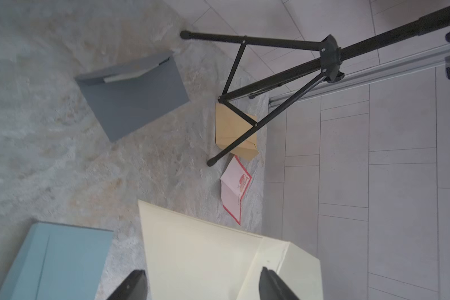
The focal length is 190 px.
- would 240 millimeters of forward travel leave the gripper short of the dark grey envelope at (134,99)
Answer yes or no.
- yes
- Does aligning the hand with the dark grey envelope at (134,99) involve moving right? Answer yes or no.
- no
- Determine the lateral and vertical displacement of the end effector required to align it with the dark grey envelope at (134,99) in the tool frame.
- 137 millimeters left; 34 millimeters up
